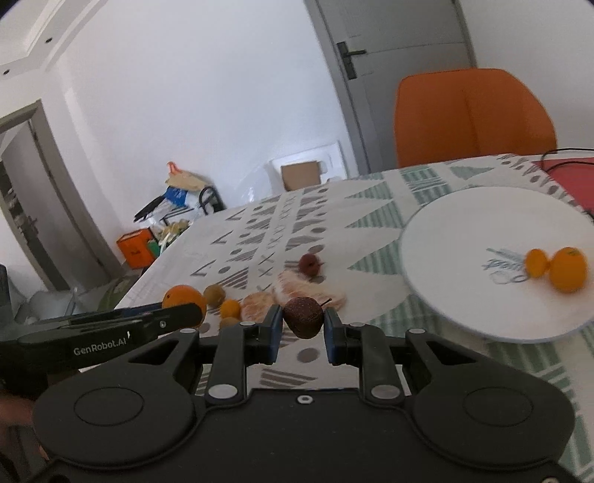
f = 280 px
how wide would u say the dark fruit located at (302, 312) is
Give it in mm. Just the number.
18
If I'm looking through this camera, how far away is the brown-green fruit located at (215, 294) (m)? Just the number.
0.299
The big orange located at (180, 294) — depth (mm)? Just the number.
209
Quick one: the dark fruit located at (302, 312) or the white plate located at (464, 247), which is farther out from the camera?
white plate
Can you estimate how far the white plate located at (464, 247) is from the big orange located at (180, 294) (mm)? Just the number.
264
